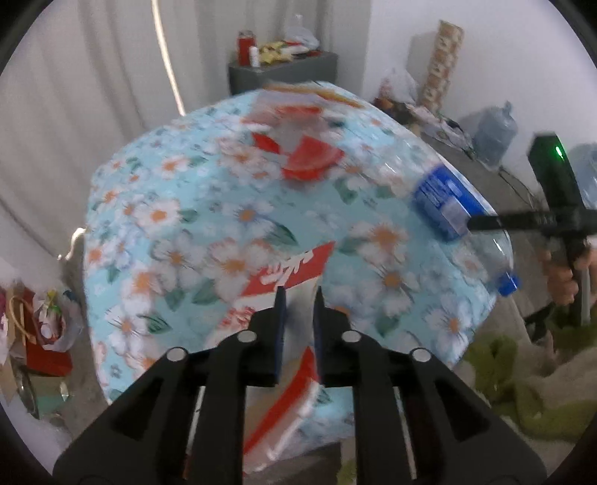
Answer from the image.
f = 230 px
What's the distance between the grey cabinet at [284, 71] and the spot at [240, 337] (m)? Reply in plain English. About 1.111 m apart.
